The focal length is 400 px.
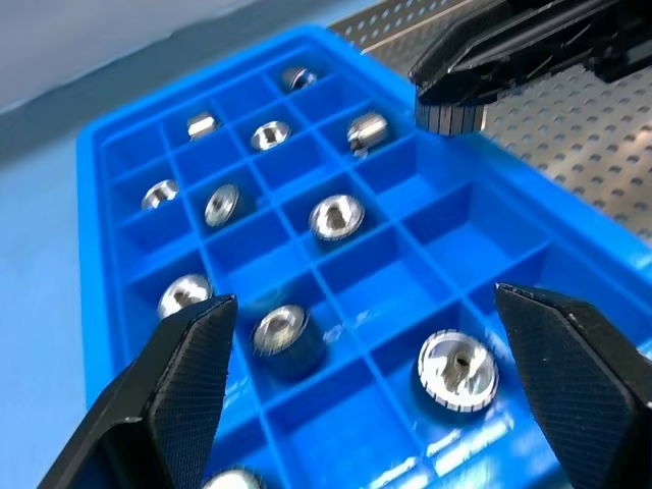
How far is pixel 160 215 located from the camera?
0.25m

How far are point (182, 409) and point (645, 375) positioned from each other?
76 millimetres

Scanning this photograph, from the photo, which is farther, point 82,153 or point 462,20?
point 82,153

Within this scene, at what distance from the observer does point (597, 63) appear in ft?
0.48

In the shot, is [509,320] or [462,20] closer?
[509,320]

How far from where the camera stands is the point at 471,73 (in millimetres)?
151

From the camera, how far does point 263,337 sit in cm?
18.8

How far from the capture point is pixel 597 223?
0.502 ft

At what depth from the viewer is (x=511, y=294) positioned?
0.10 m

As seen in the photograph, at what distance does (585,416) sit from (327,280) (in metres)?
0.15

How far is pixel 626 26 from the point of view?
135mm

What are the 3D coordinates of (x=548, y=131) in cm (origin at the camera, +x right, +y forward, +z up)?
(17.8, 31.7, 9.4)

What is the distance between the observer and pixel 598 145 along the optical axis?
300 mm

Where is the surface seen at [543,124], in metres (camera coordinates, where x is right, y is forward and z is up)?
(0.176, 0.322, 0.101)

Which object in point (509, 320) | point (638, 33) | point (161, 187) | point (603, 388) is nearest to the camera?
point (603, 388)

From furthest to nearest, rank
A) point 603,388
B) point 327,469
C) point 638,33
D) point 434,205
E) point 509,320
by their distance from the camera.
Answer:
point 434,205, point 327,469, point 638,33, point 509,320, point 603,388

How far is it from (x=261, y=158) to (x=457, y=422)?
0.607ft

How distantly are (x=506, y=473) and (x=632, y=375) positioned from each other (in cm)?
7.4

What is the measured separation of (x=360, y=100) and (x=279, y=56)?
0.270ft

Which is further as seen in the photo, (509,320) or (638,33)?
(638,33)

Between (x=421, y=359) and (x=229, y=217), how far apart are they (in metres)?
0.14

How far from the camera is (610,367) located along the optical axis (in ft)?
0.21

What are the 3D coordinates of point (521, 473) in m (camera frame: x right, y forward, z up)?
(0.058, 0.118, -0.067)
